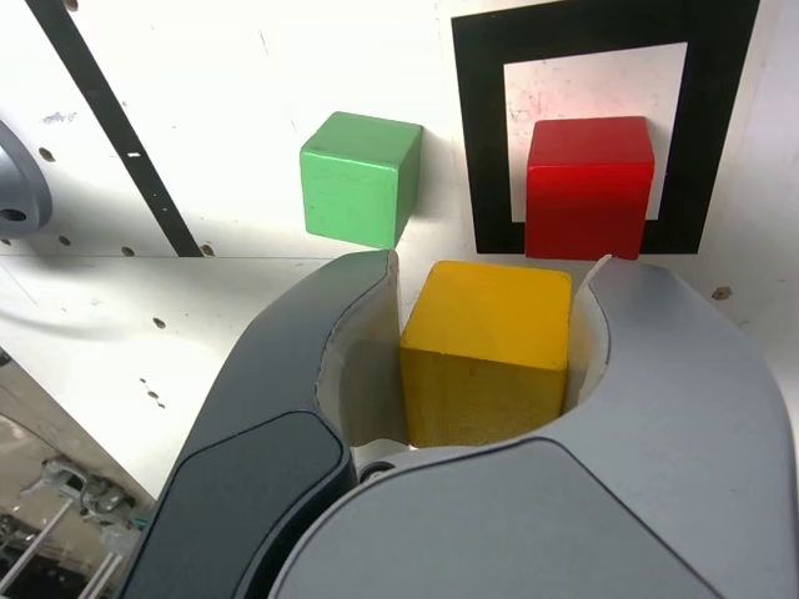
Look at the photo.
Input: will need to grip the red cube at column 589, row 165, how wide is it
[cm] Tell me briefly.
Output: Close to 3.9 centimetres.
